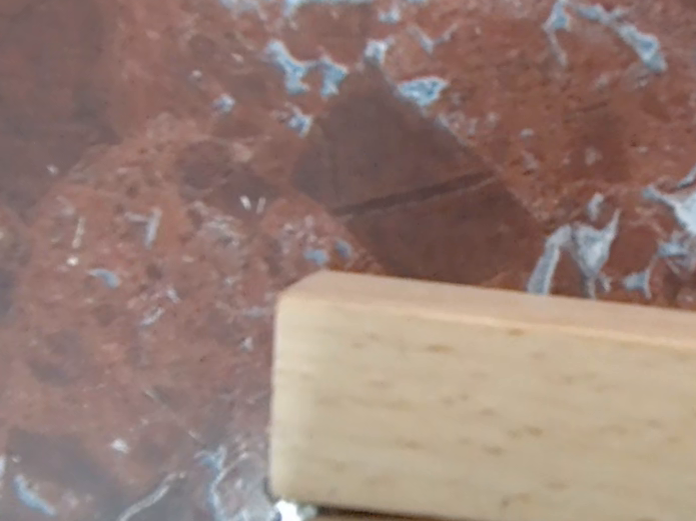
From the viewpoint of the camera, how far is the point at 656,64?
80 millimetres

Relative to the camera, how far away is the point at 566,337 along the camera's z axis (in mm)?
76

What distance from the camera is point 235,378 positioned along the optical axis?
108mm

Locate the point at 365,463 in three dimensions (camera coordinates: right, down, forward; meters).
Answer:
(0.003, 0.023, 0.088)

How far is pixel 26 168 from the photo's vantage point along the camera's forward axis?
11.2 centimetres

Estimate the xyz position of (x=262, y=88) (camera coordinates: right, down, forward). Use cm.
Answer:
(-1.0, -2.2, 9.8)

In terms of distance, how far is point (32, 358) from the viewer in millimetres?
118

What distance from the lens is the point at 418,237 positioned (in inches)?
3.75

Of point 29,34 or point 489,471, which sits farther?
point 29,34

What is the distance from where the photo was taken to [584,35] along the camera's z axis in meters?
0.083

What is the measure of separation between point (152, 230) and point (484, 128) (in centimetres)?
4.8

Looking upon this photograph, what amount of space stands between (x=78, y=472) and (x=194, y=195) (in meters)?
0.044

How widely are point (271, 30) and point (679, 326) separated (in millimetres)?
65

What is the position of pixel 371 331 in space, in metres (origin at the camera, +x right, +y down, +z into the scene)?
(0.003, 0.008, 0.084)

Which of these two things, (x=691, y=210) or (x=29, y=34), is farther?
(x=29, y=34)

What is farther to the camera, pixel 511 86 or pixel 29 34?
pixel 29 34

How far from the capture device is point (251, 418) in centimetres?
10.9

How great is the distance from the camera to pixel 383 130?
94mm

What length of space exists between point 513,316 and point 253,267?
0.040 metres

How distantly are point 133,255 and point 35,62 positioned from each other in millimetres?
27

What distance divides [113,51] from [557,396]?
0.073m
